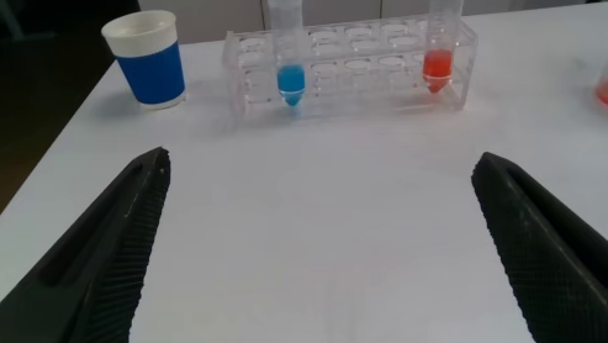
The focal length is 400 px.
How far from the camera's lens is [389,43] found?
390 mm

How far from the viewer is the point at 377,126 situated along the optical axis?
0.400 m

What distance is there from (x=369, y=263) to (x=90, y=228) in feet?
0.714

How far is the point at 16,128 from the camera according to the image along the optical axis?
76.48 inches

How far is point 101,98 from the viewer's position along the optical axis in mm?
487

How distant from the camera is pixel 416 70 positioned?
15.80 inches

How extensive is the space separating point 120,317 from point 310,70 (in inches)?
13.41

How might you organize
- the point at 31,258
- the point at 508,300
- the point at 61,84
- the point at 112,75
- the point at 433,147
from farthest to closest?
the point at 61,84
the point at 112,75
the point at 433,147
the point at 31,258
the point at 508,300

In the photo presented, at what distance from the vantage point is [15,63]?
2.568 metres

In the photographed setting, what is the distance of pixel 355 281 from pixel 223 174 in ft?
0.521

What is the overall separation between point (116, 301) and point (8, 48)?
3.540 metres

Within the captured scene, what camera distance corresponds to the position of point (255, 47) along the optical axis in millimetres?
403

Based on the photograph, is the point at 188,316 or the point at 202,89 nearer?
the point at 188,316

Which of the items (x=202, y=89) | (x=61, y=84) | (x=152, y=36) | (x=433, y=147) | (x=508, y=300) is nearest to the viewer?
(x=508, y=300)

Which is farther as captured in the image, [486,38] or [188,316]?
[486,38]

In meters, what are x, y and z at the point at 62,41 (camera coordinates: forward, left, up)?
(2.790, 1.745, 0.940)

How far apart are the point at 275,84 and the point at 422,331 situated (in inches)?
10.43

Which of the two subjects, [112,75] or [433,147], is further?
[112,75]

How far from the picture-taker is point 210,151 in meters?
0.388

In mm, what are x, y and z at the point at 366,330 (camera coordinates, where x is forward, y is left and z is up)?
(237, -37, -94)

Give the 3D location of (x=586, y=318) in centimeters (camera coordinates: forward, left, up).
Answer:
(7.2, -5.0, -2.6)

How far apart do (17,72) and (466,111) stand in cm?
292.3

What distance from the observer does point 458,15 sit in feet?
1.222
